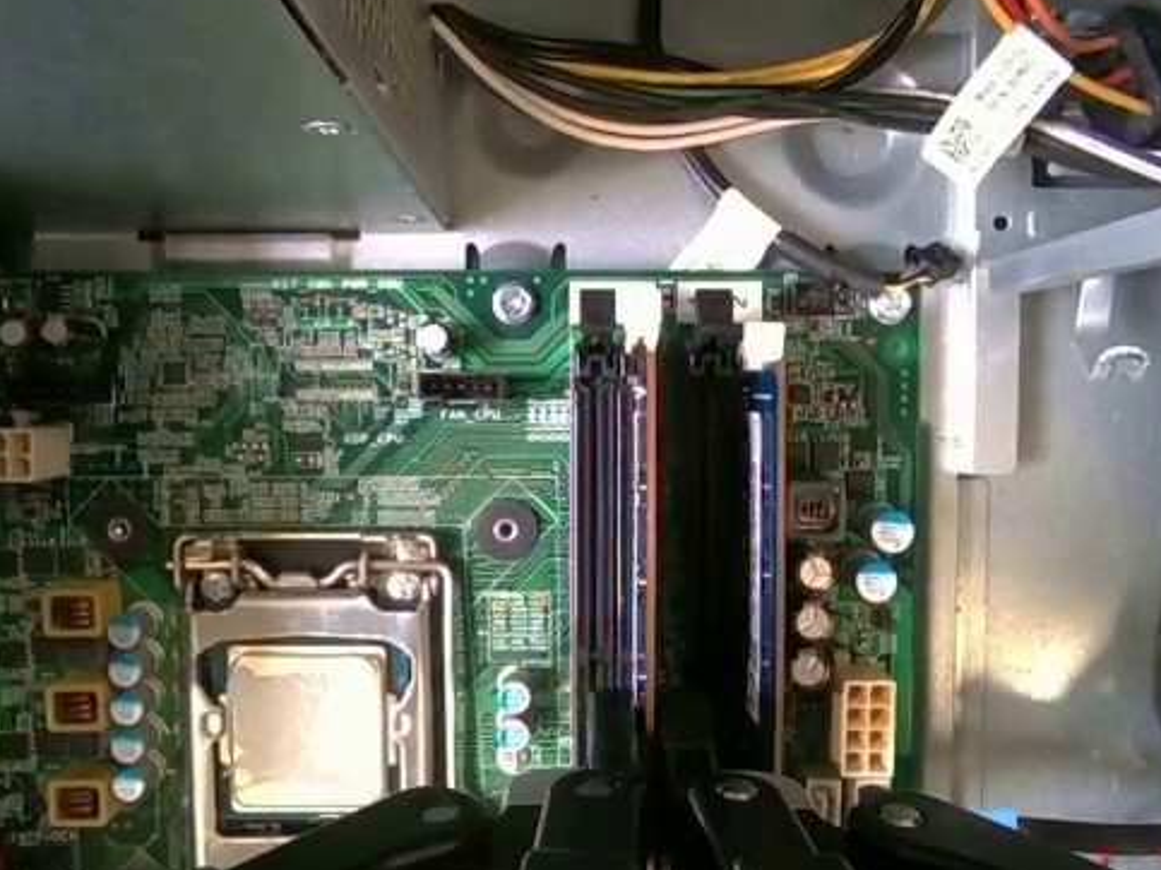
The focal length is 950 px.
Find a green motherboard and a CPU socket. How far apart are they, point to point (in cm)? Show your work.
Green motherboard: pixel (193, 565), depth ≈ 18.1 cm
CPU socket: pixel (320, 633), depth ≈ 18.1 cm
Offset across the image ≈ 2.8 cm
Depth offset = 18.1 − 18.1 = 0.0 cm
Distance = √(offset across the image² + depth offset²) = √(2.8² + 0.0²) = 2.8 cm
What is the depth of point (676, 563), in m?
0.169
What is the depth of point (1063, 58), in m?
0.159
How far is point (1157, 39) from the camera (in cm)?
16.7
